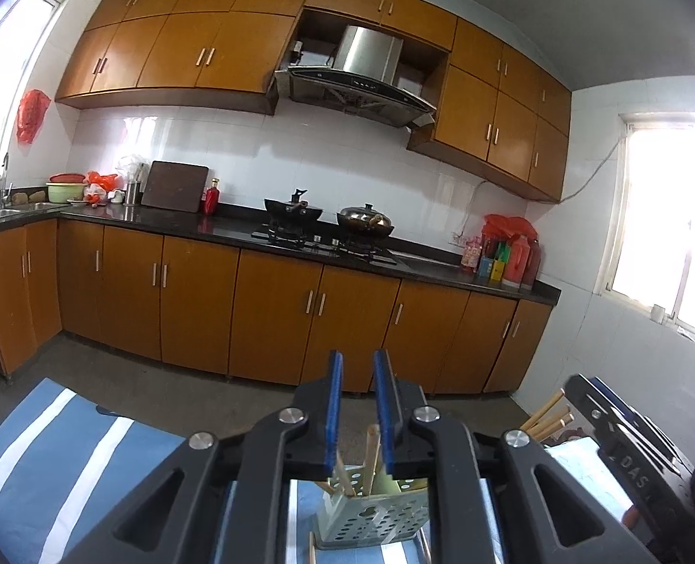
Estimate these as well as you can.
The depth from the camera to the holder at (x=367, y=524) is 21.7 centimeters.
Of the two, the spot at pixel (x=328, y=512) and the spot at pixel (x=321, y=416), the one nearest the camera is the spot at pixel (x=321, y=416).
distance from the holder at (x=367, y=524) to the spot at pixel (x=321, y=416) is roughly 24.7 centimeters
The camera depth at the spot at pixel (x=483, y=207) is 190.8 centimeters.
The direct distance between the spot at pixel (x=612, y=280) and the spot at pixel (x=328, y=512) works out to 194.0 centimeters.
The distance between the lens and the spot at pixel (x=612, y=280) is 125.0 centimeters.
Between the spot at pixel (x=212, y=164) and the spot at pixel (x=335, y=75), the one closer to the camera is the spot at pixel (x=335, y=75).
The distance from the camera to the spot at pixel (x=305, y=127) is 158.7 centimeters.
